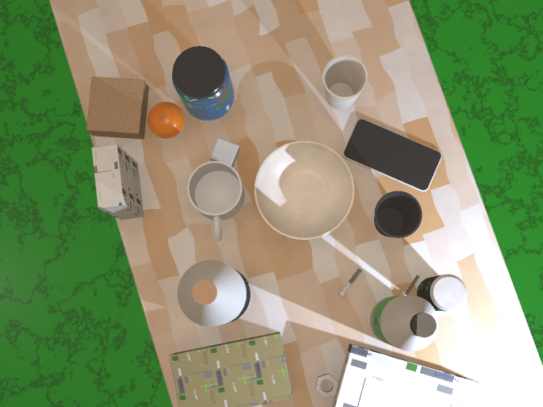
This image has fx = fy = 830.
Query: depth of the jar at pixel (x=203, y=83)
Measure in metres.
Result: Around 1.2 m
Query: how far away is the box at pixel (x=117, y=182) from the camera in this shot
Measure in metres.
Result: Around 1.2 m
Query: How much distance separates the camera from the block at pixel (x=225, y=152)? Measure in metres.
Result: Around 1.3 m
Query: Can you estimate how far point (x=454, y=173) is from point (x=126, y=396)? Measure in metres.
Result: Around 1.1 m
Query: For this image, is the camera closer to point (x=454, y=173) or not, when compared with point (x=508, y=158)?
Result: Yes
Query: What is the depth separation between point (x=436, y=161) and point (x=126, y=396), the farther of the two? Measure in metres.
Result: Around 0.7 m
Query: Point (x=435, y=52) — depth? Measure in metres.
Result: Around 2.1 m
